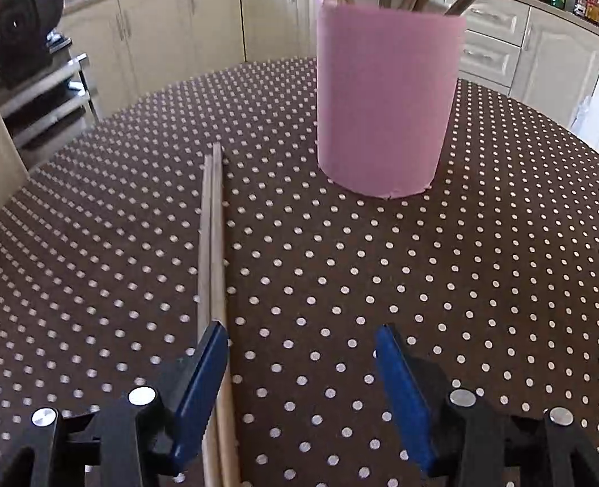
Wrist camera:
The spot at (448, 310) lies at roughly 14.7 cm from the camera.
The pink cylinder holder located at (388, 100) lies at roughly 16.2 cm from the camera.
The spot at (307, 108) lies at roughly 27.7 cm from the camera.
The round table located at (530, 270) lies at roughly 16.1 cm from the camera.
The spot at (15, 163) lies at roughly 28.4 cm from the camera.
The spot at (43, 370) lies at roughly 12.6 cm from the camera.
